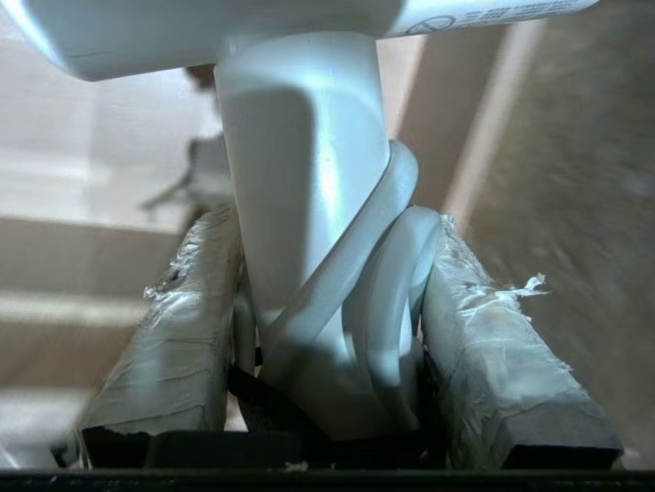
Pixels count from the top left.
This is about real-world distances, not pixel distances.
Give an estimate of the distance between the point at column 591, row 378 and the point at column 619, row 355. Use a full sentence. As the crow flies, the point at column 591, row 378 to the point at column 619, row 355 is 3.0 cm.
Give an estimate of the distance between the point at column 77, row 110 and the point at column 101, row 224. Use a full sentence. As the crow flies, the point at column 77, row 110 to the point at column 101, row 224 is 10.4 cm.
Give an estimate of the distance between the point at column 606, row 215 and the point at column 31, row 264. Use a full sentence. As the crow flies, the point at column 606, row 215 to the point at column 31, row 264 is 45.2 cm.
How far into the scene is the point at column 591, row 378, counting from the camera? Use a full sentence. The point at column 591, row 378 lies at roughly 35.0 cm from the camera.
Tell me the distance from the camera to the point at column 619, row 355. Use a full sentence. The point at column 619, row 355 lies at roughly 33.1 cm from the camera.
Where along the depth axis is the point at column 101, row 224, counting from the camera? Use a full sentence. From where the picture was taken, the point at column 101, row 224 is about 39.3 cm away.
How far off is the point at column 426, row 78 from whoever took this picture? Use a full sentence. Judging by eye, the point at column 426, row 78 is 36.7 cm from the camera.
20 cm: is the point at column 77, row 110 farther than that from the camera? yep
